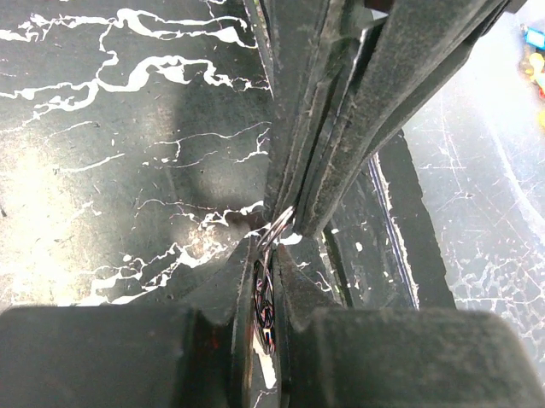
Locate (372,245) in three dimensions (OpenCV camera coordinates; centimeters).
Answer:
(9.2, 3.8, 30.9)

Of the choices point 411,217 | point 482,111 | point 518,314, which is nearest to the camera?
point 411,217

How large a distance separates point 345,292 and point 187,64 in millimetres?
227

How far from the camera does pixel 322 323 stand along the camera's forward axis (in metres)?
0.041

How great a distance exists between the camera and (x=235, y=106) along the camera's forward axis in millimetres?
271

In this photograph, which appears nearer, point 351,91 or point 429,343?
point 429,343

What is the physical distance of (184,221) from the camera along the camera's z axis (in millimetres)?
238

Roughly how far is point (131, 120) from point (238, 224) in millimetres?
106

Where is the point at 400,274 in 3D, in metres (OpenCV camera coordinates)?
(0.120, 0.066, 0.316)

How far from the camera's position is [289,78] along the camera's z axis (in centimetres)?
7.3

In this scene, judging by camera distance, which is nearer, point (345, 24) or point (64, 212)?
point (345, 24)

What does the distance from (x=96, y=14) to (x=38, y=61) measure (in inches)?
2.15

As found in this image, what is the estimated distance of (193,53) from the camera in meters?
0.263

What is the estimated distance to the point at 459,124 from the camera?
0.392 metres

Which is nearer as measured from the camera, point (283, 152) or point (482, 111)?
point (283, 152)

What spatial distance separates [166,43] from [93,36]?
0.164ft

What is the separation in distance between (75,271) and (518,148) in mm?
513

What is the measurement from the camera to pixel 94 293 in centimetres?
20.7

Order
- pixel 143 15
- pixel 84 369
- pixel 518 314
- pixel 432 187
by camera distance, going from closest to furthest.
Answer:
pixel 84 369 → pixel 143 15 → pixel 432 187 → pixel 518 314

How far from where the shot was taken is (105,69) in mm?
232

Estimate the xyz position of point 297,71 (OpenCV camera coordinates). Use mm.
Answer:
(5, -28, 72)

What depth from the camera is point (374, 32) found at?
0.066 meters

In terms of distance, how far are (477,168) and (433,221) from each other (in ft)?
0.358
